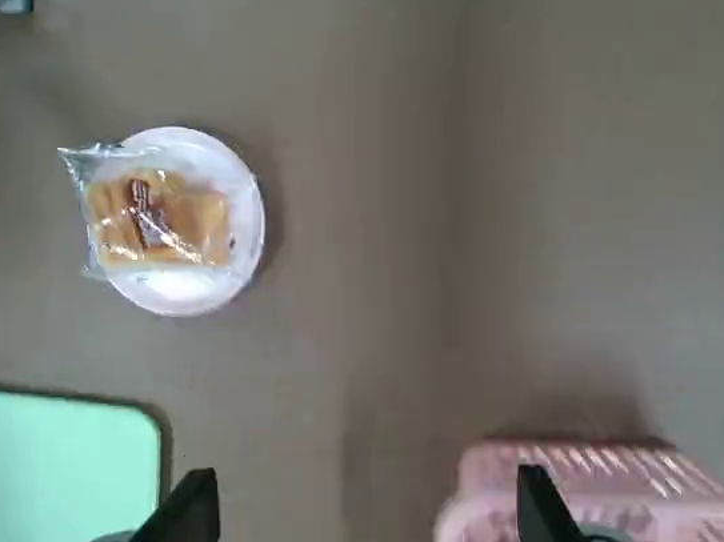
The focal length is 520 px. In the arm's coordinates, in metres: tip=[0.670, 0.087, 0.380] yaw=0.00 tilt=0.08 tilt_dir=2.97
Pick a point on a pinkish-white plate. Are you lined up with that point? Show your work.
Pinkish-white plate: pixel (180, 292)
Going straight down, the gripper lands at: (423, 306)
Offset right in the image ~ -0.250 m
Offset up in the image ~ 0.015 m
Image right, in the arm's axes = (cos(yaw), sin(yaw)) = (cos(0.00), sin(0.00)) = (1.000, 0.000)
Image up, in the arm's axes = (-sin(yaw), cos(yaw)) = (0.000, 1.000)
Move = offset right * image right + offset up * image up = -0.250 * (1.000, 0.000) + 0.015 * (0.000, 1.000) = (-0.250, 0.015) m
New position = tip + move = (0.670, 0.087) + (-0.250, 0.015) = (0.420, 0.102) m
Distance to move = sqrt((-0.250)**2 + 0.015**2) = 0.250 m
Lined up (within 0.02 m)? 0.250 >= 0.02, so no
